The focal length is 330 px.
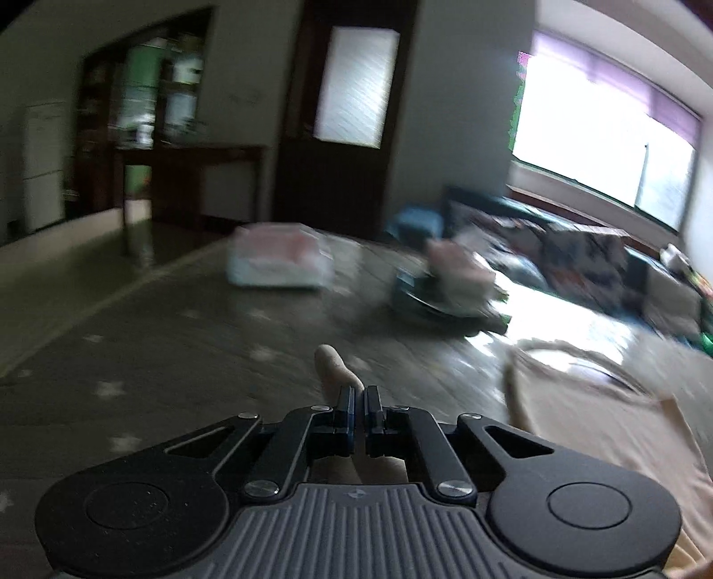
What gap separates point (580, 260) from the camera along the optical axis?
1.680 meters

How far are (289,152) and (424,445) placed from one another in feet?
8.432

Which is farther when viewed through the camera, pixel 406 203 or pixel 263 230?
pixel 406 203

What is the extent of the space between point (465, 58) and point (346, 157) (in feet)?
3.692

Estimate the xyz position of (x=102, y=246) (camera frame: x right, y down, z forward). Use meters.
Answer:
(-2.089, -0.548, 2.069)

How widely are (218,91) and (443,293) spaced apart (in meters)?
2.635

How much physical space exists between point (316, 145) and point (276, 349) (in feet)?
7.634

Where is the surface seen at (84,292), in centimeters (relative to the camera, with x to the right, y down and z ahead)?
(-165.6, -12.9, 148.9)

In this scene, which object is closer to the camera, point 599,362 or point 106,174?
point 599,362

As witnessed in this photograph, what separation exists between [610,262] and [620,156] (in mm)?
1383

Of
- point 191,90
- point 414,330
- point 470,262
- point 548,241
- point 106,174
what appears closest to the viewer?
point 414,330

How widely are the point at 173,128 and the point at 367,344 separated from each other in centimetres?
261.0

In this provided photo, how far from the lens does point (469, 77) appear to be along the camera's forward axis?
1.640m

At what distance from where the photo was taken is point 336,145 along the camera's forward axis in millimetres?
2213

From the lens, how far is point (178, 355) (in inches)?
10.66

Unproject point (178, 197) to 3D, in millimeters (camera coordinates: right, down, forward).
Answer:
(-1468, -950, 2308)

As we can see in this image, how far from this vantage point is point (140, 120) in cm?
286.2

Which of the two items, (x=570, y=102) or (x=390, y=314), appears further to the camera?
(x=570, y=102)

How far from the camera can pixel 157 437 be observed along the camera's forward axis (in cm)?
19.0

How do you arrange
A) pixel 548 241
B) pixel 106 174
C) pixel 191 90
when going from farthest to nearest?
pixel 106 174
pixel 191 90
pixel 548 241

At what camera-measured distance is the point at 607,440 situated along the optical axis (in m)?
0.244

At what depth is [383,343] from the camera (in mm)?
343

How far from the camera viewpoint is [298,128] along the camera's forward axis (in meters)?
2.219
